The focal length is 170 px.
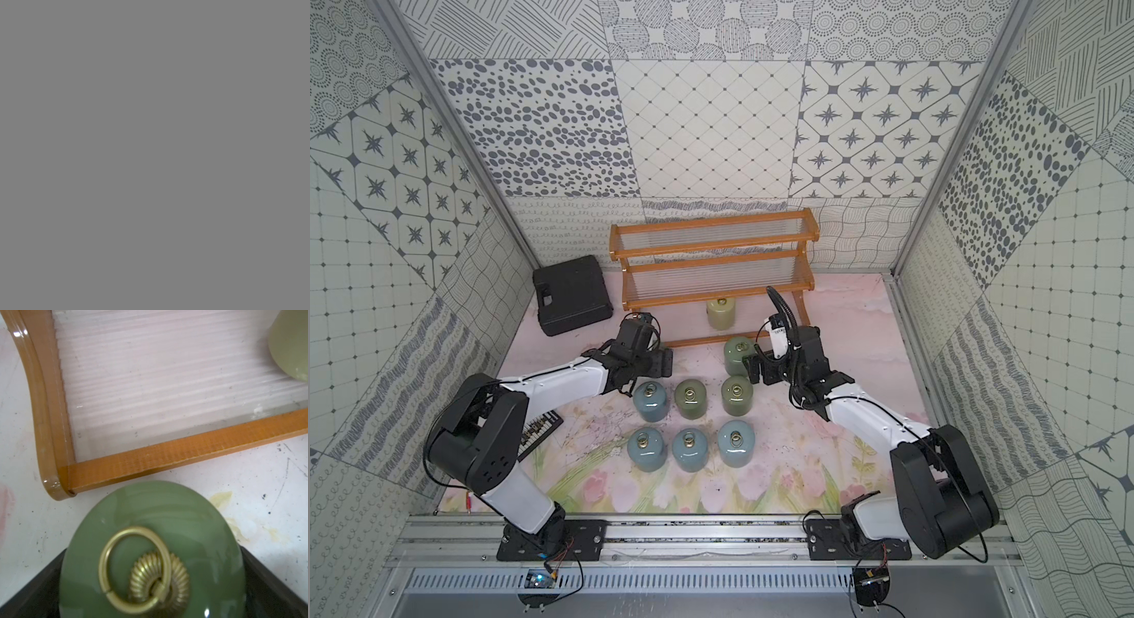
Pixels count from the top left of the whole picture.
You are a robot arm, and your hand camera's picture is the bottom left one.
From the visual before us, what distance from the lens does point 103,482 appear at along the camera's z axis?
127mm

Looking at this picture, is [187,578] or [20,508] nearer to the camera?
[187,578]

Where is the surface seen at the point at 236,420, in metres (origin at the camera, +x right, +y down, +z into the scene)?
(0.079, -0.039, 0.163)

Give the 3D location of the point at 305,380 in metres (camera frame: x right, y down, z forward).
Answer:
(0.141, -0.072, 0.158)

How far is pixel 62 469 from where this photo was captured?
118mm

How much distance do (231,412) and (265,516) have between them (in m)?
0.09

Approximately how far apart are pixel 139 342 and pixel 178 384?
0.06 m

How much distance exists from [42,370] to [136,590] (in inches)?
5.40

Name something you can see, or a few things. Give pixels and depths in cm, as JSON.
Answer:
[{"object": "green canister", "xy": [151, 536], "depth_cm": 6.1}]

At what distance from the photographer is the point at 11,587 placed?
0.13 meters

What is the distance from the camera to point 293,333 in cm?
13.7

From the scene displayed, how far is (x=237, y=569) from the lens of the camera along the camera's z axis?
0.07 m

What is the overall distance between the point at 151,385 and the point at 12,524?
6.44 inches

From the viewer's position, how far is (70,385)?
162 millimetres

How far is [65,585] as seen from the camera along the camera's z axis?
0.06 metres

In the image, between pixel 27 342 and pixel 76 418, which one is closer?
pixel 27 342

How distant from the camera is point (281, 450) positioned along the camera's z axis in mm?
165

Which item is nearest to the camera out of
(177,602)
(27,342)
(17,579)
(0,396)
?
(177,602)
